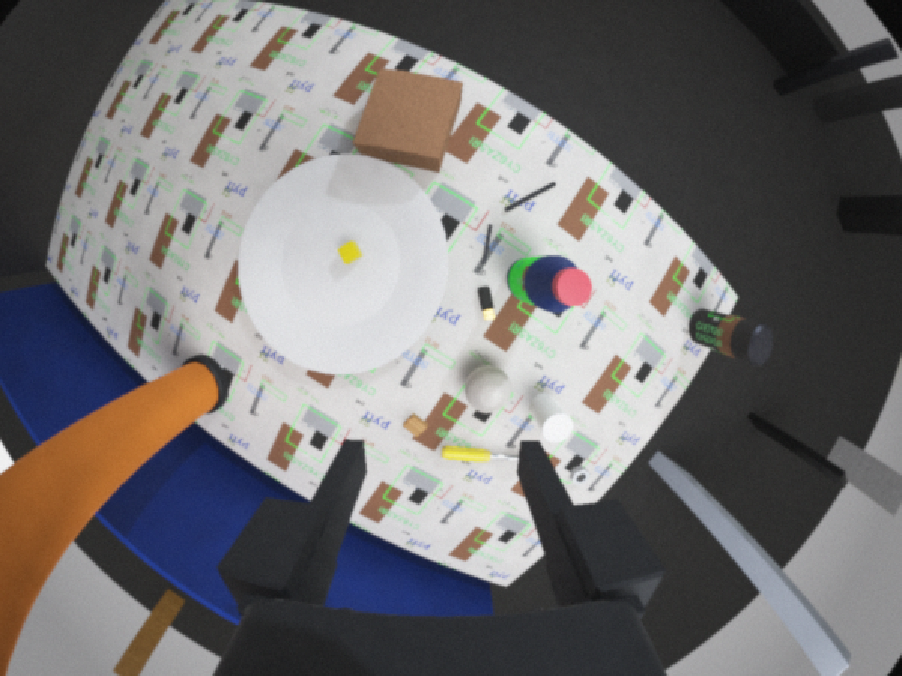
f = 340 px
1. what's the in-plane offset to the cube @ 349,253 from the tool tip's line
left: 0.106 m; up: 0.099 m
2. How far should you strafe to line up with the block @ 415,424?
left: 0.035 m
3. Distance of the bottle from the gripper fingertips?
around 0.192 m
